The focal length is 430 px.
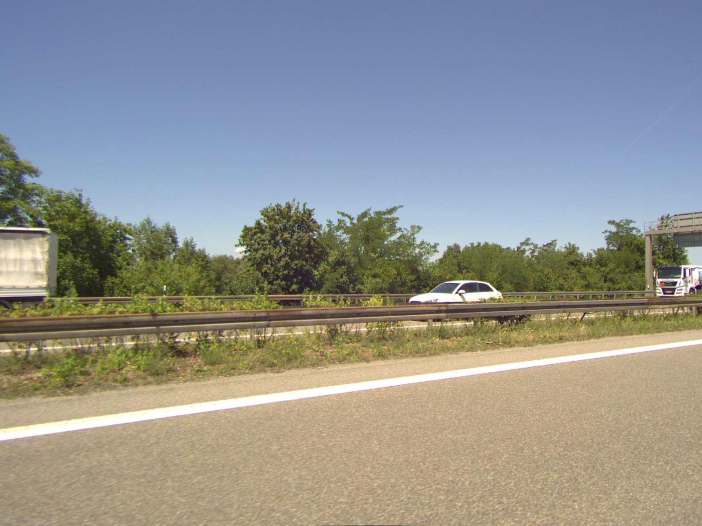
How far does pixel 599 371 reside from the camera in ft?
20.8

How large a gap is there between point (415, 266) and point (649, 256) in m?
36.1

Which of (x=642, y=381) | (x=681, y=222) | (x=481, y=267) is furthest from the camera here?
(x=681, y=222)

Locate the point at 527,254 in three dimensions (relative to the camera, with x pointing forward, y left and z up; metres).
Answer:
(42.52, -17.69, 0.81)

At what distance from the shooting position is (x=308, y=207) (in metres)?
31.9

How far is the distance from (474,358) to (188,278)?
23794 mm

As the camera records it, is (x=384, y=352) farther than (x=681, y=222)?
No

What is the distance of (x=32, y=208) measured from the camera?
2586 cm

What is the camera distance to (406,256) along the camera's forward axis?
3424 cm

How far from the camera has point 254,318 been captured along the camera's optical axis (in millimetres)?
7542

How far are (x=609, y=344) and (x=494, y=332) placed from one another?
2.28 metres

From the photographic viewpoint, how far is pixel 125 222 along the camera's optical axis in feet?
107

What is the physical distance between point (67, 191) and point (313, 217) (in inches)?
608

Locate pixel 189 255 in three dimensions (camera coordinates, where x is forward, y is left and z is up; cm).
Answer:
(3368, 1225, 54)

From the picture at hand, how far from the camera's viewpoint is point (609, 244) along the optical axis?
56.4m

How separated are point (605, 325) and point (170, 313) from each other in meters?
10.3

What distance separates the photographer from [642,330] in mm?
10983

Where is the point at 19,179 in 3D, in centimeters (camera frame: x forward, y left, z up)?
(2752, 2018, 489)

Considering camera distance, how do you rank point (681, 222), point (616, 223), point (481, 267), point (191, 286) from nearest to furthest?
point (191, 286) → point (481, 267) → point (681, 222) → point (616, 223)

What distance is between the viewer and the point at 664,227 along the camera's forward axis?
46.1 meters

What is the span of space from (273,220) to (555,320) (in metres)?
23.7

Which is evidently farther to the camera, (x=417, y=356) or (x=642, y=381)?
(x=417, y=356)

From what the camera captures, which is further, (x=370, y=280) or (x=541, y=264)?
(x=541, y=264)
